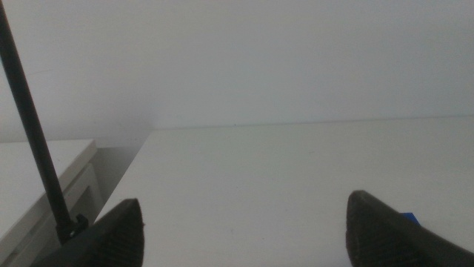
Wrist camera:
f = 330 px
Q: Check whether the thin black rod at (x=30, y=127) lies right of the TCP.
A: No
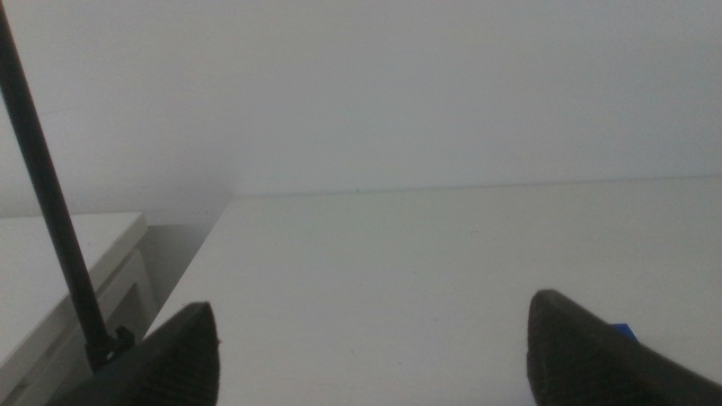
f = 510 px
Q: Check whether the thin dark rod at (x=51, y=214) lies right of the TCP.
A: No
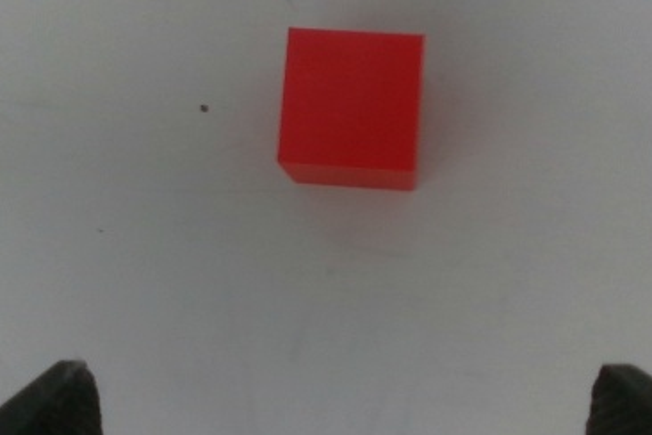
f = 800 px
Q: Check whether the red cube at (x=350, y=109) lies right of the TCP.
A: Yes
